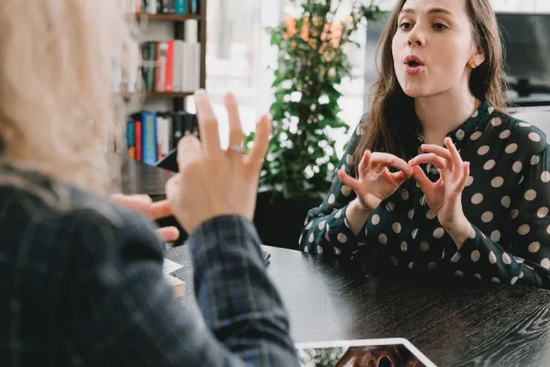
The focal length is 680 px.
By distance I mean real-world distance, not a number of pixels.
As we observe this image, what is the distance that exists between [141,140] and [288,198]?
0.98 m

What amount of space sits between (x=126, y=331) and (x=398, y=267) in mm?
1272

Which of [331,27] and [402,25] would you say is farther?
[331,27]

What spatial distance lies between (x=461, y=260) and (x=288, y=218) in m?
2.32

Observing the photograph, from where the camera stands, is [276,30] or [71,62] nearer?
[71,62]

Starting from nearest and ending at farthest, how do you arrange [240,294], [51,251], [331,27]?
[51,251] → [240,294] → [331,27]

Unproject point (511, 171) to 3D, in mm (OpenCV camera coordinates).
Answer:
(612, -32, 1766)

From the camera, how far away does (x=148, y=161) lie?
13.5 ft

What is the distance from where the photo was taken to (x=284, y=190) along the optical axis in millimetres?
3744

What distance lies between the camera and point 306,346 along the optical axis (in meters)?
1.13

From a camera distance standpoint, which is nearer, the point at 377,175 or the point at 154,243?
the point at 154,243

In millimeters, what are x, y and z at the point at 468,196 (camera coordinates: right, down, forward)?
(507, 35, 1788)

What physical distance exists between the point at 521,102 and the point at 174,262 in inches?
143

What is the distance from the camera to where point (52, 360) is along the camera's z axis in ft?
1.71

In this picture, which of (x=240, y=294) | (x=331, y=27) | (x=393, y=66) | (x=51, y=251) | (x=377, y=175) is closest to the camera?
(x=51, y=251)

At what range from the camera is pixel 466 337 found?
1197 millimetres

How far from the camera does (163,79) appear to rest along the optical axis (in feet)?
13.3

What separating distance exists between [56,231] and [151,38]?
3869 millimetres

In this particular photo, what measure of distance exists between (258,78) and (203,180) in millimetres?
4089

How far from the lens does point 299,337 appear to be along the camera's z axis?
118 cm

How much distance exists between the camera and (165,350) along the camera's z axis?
1.82ft

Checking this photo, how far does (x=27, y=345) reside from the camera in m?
0.51

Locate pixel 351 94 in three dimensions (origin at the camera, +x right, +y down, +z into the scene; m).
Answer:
(0.55, -0.64, 4.90)
